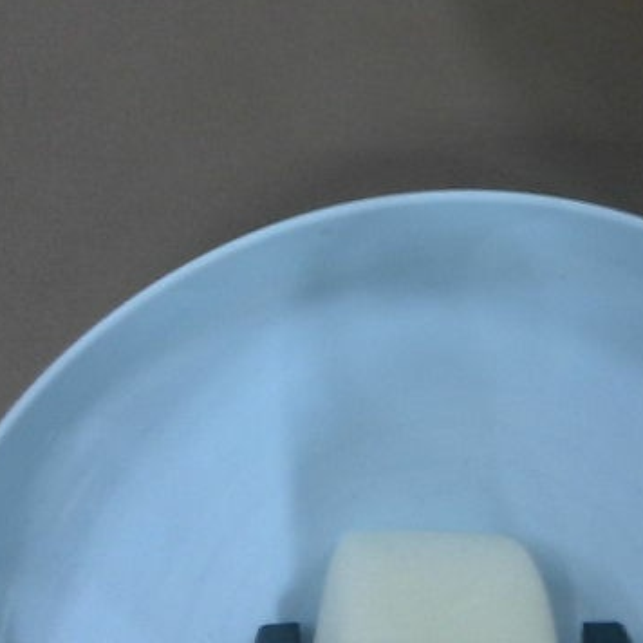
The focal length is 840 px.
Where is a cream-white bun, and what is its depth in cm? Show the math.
Position in the image: (436, 591)
Opposite edges: (324, 587), (544, 587)
Span in the image = 544 - 324 = 220 px
True span: about 3.6 cm
Depth = focal length * true span / span in the image = 840 * 3.6 / 220 = 13.7 cm
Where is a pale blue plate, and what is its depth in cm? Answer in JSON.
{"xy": [436, 320], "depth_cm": 15.0}
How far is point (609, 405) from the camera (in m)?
0.152
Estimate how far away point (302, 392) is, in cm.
14.9
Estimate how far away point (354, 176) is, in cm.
15.5
